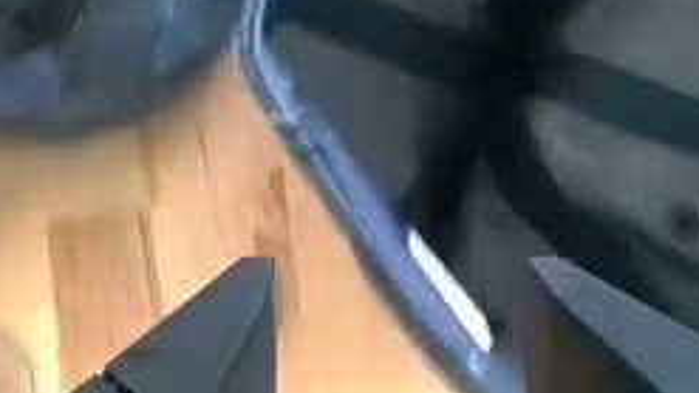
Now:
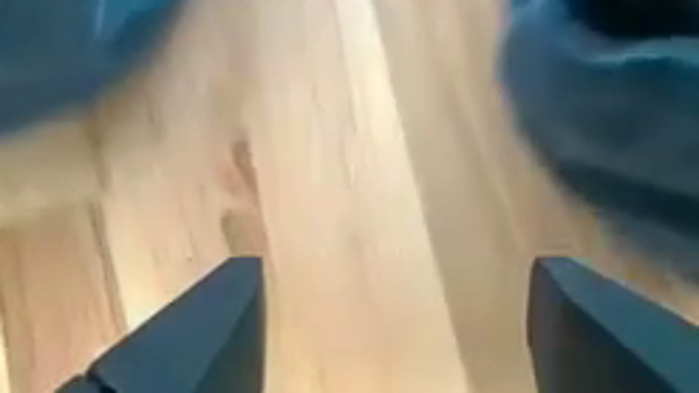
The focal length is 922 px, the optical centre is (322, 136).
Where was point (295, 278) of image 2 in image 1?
[313, 295]
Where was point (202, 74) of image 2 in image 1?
[248, 104]
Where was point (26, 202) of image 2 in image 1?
[83, 201]
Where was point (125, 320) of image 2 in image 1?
[163, 319]
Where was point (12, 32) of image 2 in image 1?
[83, 73]
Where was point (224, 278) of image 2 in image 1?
on the gripper
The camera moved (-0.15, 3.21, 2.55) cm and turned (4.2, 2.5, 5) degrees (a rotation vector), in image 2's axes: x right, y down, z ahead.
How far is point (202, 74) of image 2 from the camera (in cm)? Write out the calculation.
Same point in image 1: (248, 104)
Lens distortion: small
Without the rotation = (248, 104) rotated by (-4.2, -2.5, -5) degrees = (208, 180)
Disparity in y = 180 - 74 = 106 px
Pixels from centre = 180 - 136 = 44 px
Depth = (focal length * move down - pixels from centre * move ahead) / disparity = (922 * 3.21 - 44 * 2.55) / 106 = (2959.62 - 112.2) / 106 = 2847.42 / 106 = 26.9 cm
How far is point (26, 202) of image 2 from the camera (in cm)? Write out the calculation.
Same point in image 1: (83, 201)
Lens distortion: small
Without the rotation = (83, 201) rotated by (-4.2, -2.5, -5) degrees = (47, 293)
Disparity in y = 293 - 202 = 91 px
Pixels from centre = 293 - 136 = 157 px
Depth = (focal length * move down - pixels from centre * move ahead) / disparity = (922 * 3.21 - 157 * 2.55) / 91 = (2959.62 - 400.35) / 91 = 2559.27 / 91 = 28.1 cm
